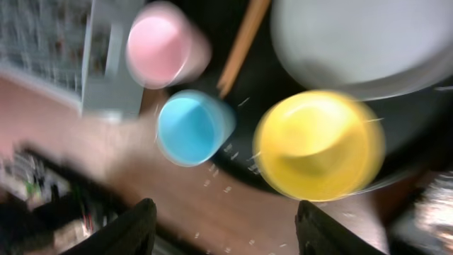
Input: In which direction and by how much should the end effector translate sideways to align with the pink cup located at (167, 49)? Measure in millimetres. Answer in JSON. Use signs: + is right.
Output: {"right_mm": -75}
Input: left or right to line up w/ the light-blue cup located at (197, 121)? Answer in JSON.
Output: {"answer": "left"}
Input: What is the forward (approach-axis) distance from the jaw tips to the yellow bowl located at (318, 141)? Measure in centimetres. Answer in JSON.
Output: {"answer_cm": 18.6}
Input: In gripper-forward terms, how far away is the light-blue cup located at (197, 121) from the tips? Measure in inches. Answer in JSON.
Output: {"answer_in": 8.0}
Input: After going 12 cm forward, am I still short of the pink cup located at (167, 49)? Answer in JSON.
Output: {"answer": true}
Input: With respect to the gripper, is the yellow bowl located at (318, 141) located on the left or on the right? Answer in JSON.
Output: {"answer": "right"}
